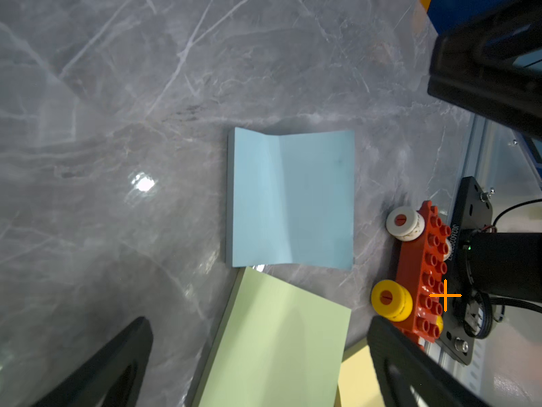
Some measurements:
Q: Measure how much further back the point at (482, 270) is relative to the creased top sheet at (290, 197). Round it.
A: 10 centimeters.
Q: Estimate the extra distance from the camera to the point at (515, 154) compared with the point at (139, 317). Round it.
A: 34 centimeters.
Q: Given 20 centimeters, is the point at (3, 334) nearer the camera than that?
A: Yes.
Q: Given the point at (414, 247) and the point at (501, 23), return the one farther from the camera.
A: The point at (414, 247).
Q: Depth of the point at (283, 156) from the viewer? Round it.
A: 15 centimeters.
